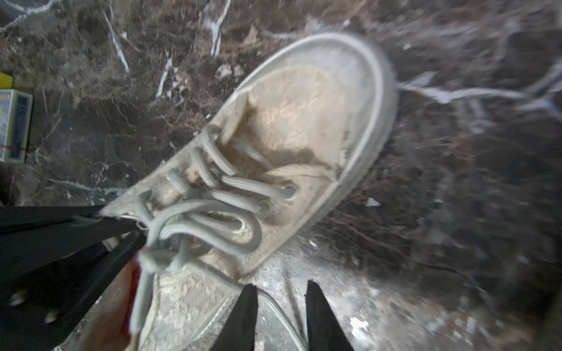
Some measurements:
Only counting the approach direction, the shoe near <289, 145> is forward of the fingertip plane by 0.047 metres.
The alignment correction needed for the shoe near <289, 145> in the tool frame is 0.006 metres to the right and 0.054 metres up.
